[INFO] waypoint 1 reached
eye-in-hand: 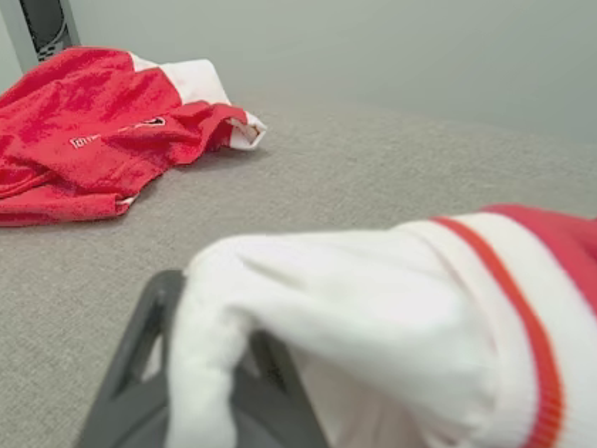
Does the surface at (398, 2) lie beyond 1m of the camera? No
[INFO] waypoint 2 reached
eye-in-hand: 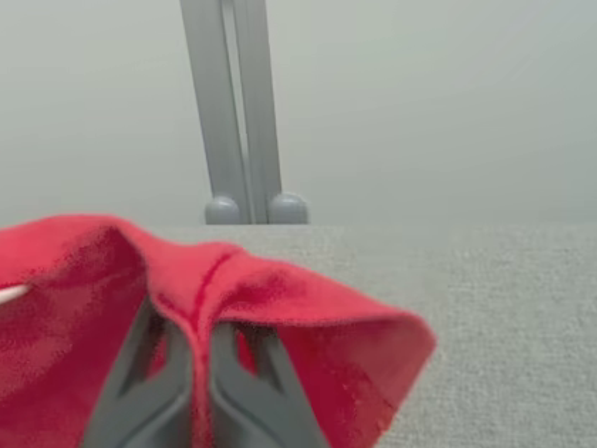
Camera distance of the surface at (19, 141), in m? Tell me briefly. Maybe 0.737m.
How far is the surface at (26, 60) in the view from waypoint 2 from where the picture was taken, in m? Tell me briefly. 0.691m from the camera.
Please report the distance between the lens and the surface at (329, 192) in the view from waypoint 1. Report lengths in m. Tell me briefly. Somewhere near 0.376m.
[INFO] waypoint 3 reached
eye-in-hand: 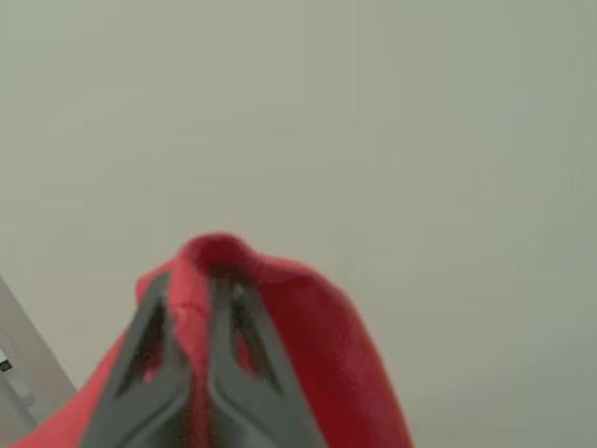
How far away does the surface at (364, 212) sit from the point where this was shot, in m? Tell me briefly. About 0.375m.
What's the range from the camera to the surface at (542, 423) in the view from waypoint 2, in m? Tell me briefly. Around 0.270m.
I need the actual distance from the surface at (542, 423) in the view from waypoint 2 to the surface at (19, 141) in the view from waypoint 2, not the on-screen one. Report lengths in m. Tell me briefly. Close to 0.631m.
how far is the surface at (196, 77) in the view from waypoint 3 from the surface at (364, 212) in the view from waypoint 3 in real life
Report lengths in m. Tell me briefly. Best guess: 0.111m.
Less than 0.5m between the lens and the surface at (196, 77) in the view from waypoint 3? Yes
